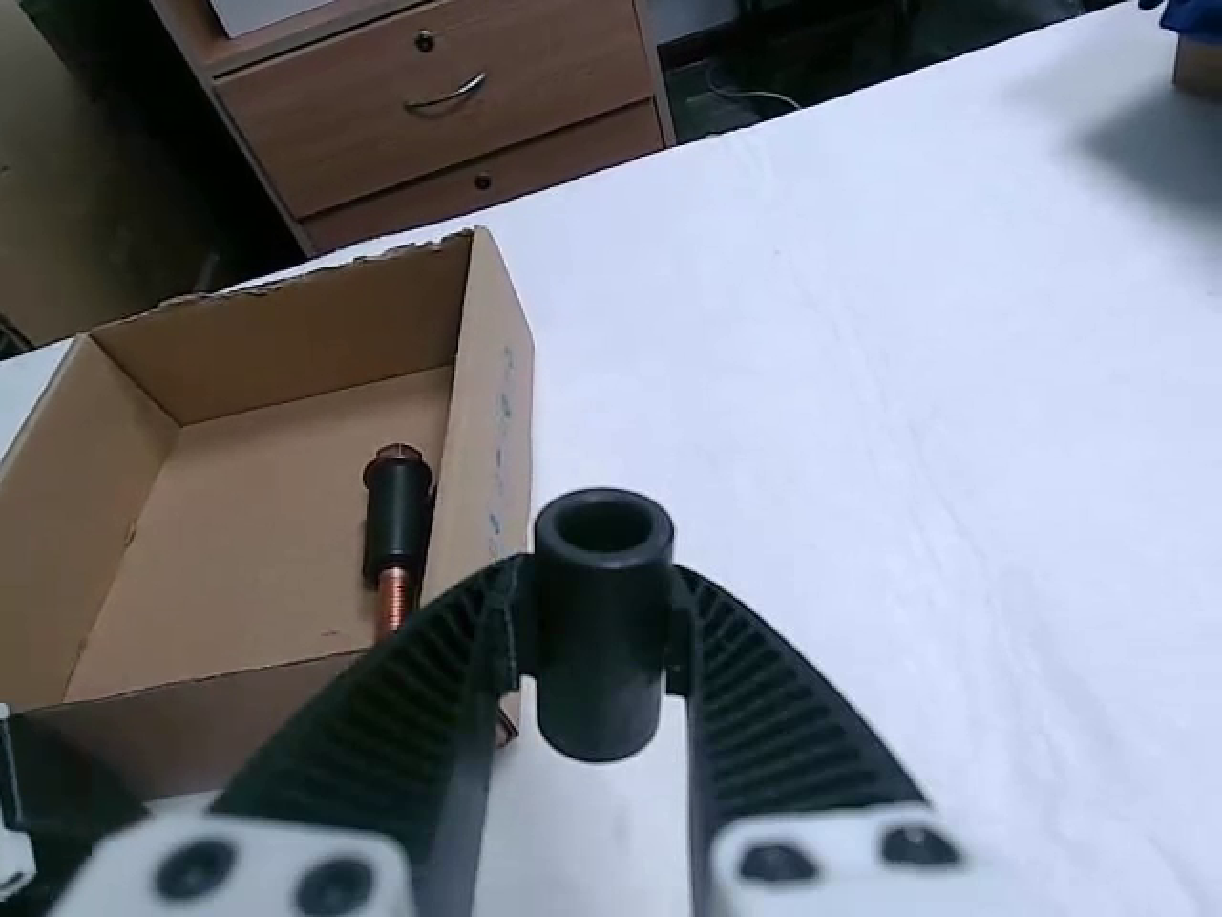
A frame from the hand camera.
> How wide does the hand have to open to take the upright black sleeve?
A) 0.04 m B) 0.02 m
B
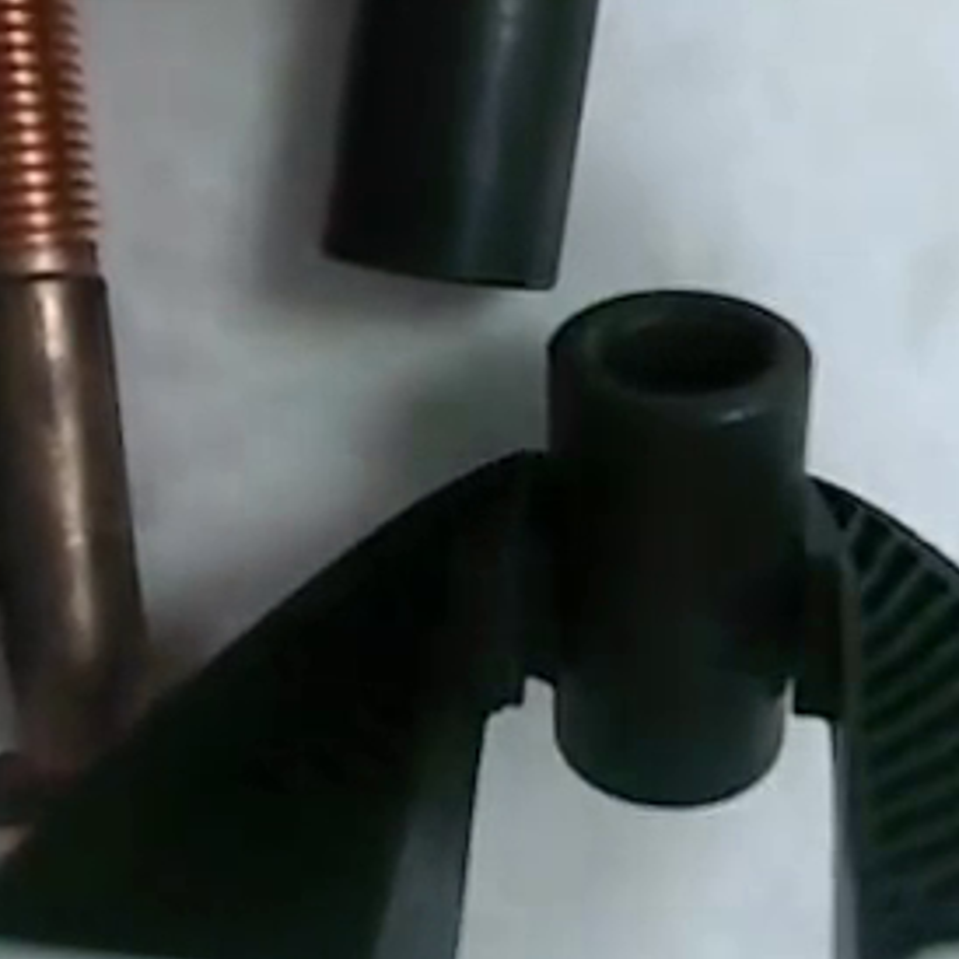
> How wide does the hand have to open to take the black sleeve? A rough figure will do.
0.02 m.
